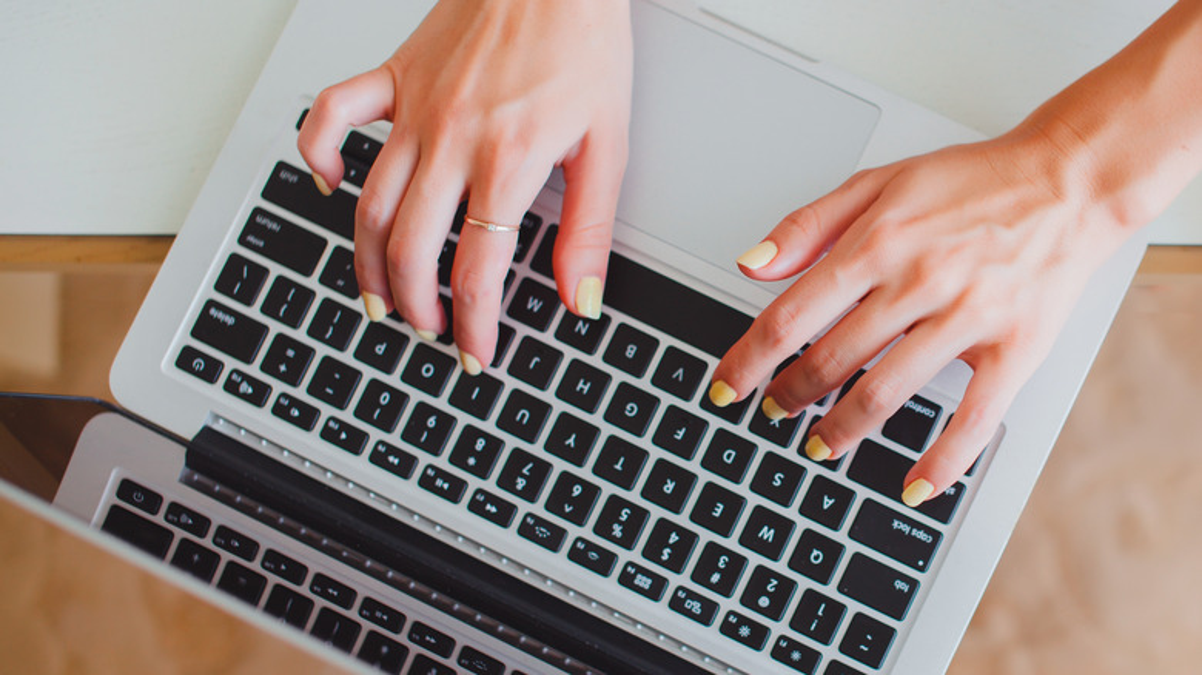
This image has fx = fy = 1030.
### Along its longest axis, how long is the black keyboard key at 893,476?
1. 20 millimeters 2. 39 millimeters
2

